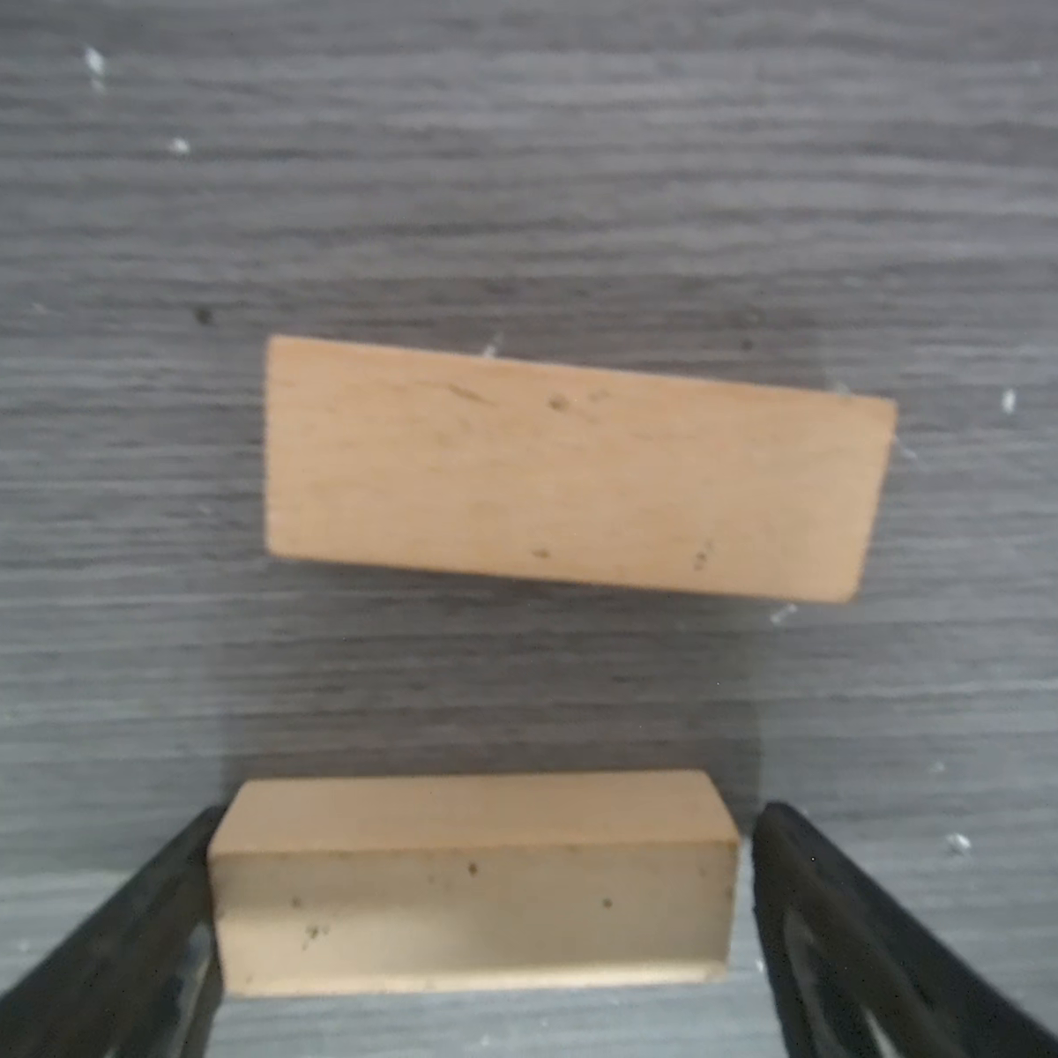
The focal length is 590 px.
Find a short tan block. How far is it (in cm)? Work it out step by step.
Location: (471, 880)
Edge pixels: (211, 890), (736, 874)
Size in the image = √((736 - 211)² + (890 - 874)²) = 525 px
Real size ≈ 7.2 cm
Depth = focal length × real size / size in the image = 590 × 7.2 / 525 = 8.1 cm
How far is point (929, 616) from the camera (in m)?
0.092
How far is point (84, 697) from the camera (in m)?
0.091
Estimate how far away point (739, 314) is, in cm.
8.2
